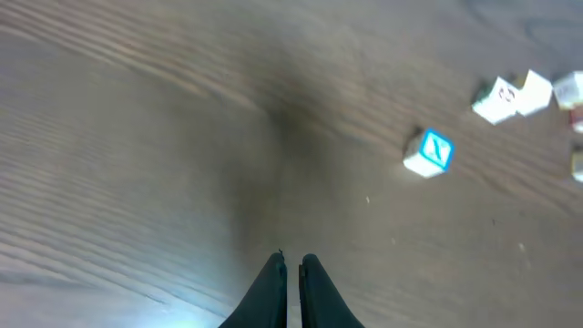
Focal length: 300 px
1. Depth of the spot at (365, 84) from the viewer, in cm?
32.1 centimeters
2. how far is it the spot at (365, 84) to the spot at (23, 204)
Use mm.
327 millimeters
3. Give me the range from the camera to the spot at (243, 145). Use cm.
27.7 centimeters
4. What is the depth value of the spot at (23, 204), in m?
0.231 meters
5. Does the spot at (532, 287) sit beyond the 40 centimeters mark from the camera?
No
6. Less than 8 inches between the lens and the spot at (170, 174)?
No
